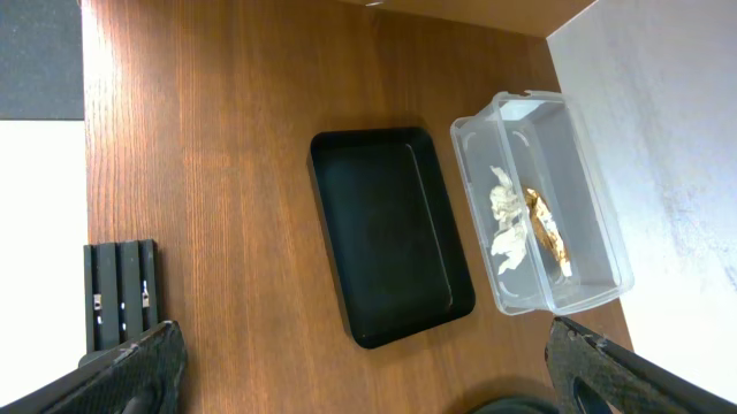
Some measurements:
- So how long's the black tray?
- about 11.2 in
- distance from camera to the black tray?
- about 20.8 in
